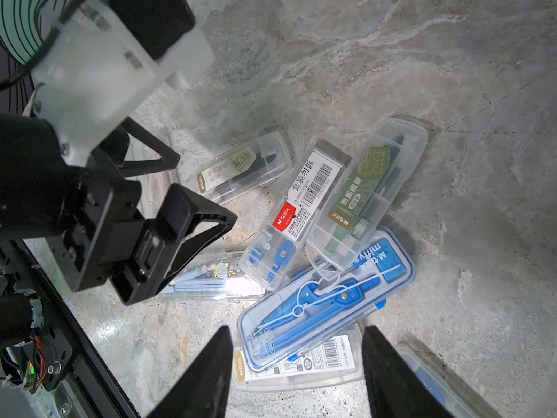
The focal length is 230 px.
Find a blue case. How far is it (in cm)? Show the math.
Pixel: (304, 312)
Edge pixels: (242, 347), (405, 252)
Apparent size = √((405 − 242)² + (347 − 252)²) = 189 px
Physical size ≈ 16.1 cm
Depth = focal length × physical size ÷ apparent size = 230 × 16.1 ÷ 189 = 19.6 cm
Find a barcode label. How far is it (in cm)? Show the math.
Pixel: (313, 180)
Edge pixels: (283, 234), (328, 155)
Apparent size = √((328 − 283)² + (234 − 155)²) = 91 px
Physical size ≈ 7.9 cm
Depth = focal length × physical size ÷ apparent size = 230 × 7.9 ÷ 91 = 20.0 cm
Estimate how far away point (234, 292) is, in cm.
24.1
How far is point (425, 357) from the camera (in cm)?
19.2
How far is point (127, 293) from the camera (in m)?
0.139
